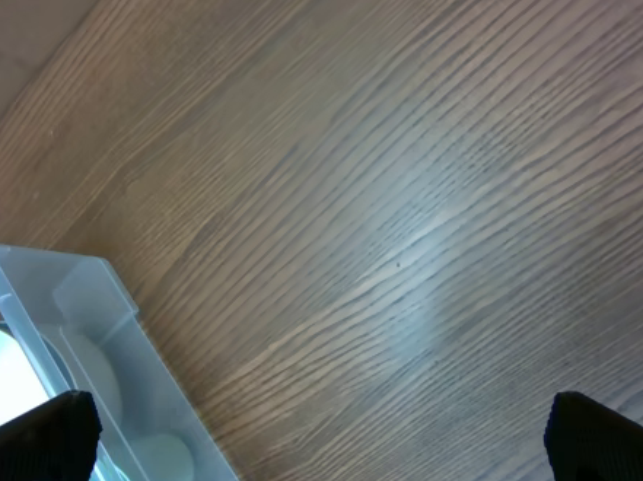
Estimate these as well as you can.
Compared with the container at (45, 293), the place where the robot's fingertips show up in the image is lower.
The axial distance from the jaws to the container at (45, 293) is 0.25 m.
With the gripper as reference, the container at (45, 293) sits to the left.
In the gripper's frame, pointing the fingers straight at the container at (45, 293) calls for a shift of 0.21 m to the left and 0.12 m down.
